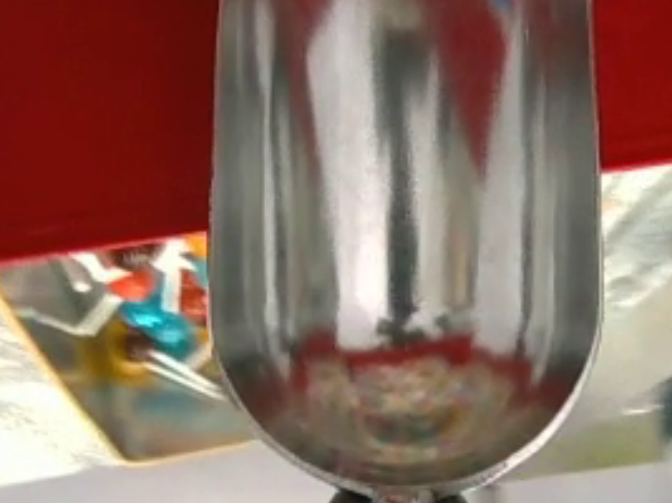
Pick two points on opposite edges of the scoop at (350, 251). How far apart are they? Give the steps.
Real size: about 4.9 cm
Opposite edges: (210, 251), (597, 251)
Apparent size = 597 - 210 = 387 px
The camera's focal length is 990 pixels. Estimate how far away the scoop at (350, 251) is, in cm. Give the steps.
Distance = focal length * real size / apparent size = 990 * 4.9 / 387 = 12.5 cm
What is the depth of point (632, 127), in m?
0.193
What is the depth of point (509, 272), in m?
0.126
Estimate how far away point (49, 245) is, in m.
0.169
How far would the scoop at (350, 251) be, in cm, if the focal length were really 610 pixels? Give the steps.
Distance = focal length * real size / apparent size = 610 * 4.9 / 387 = 7.7 cm
